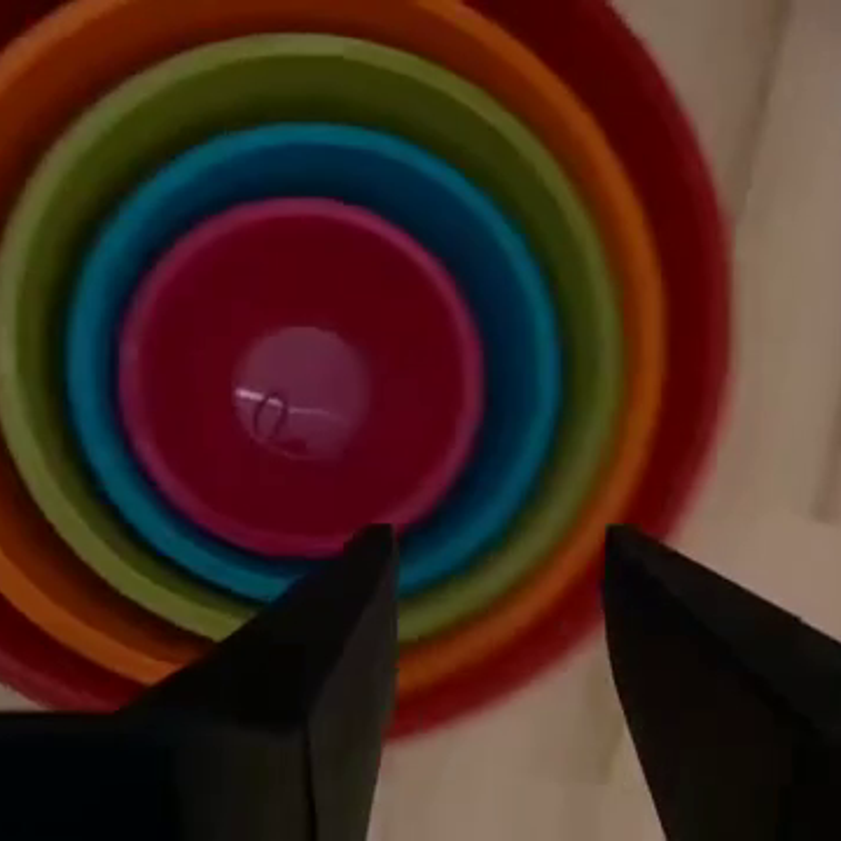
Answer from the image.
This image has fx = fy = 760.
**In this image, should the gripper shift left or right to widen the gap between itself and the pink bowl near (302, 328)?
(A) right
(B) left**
(A)

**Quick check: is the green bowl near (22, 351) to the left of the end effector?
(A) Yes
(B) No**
(A)

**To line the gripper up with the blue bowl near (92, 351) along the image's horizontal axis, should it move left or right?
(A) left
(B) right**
(A)

